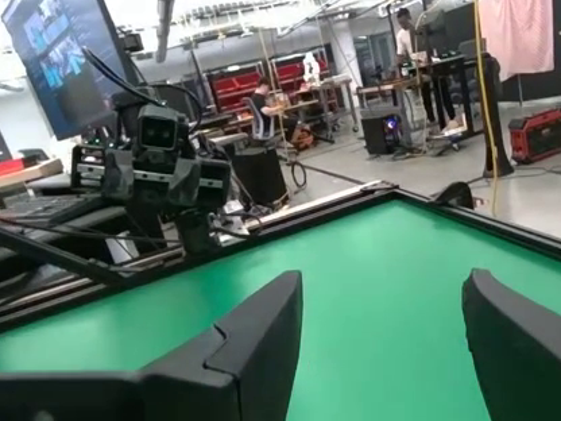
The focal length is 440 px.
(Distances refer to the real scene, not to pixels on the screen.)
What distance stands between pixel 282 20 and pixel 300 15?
0.193 metres

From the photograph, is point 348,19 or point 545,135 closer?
point 545,135

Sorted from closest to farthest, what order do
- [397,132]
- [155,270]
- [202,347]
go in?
[202,347]
[155,270]
[397,132]

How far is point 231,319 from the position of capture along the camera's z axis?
0.078 meters

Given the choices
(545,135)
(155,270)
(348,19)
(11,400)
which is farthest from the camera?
(348,19)

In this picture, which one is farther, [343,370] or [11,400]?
[343,370]

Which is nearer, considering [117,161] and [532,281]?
[532,281]

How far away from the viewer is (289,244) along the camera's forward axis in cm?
58.1

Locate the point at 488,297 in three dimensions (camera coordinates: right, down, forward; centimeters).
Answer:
(4.2, 1.8, 8.3)

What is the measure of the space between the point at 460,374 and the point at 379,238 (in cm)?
25.0

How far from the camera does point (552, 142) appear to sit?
2.967 m

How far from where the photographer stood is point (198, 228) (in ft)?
2.065

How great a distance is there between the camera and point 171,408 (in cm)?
4.3

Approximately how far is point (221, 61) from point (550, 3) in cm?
308.0

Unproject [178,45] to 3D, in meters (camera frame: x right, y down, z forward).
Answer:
(-0.973, -1.616, 4.455)

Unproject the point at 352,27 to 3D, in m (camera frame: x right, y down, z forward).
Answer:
(0.781, -1.958, 4.617)

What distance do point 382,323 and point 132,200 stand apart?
34.3 cm

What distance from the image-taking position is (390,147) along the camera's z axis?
3829 mm

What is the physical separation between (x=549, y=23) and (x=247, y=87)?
109.59 inches

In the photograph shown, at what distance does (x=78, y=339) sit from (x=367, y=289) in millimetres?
316

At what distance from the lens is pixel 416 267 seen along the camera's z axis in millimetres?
440

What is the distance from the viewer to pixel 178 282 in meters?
0.558

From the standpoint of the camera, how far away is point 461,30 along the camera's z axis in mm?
3375
